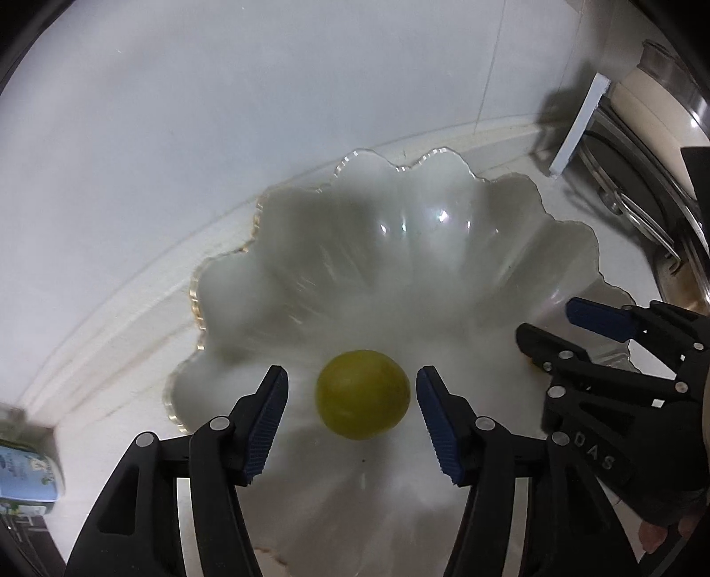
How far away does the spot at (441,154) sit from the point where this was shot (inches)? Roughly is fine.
Approximately 6 inches.
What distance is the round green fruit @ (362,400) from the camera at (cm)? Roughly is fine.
Approximately 12 centimetres.
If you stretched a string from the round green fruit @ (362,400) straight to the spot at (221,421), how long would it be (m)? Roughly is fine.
Approximately 0.06 metres.
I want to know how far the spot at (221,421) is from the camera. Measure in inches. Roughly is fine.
Approximately 3 inches.
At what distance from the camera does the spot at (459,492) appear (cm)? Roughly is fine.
Approximately 13 centimetres.
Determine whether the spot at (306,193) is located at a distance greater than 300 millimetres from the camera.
No.
